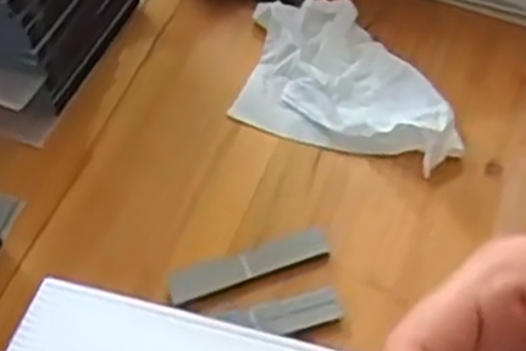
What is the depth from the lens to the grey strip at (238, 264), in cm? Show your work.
Edge pixels: (166, 294), (325, 237)
Actual size across the view ≈ 8.5 cm
Apparent size = √((325 − 166)² + (294 − 237)²) = 169 px
Focal length ≈ 850 px
Distance from the camera = focal length × actual size / apparent size = 850 × 8.5 / 169 = 42.8 cm
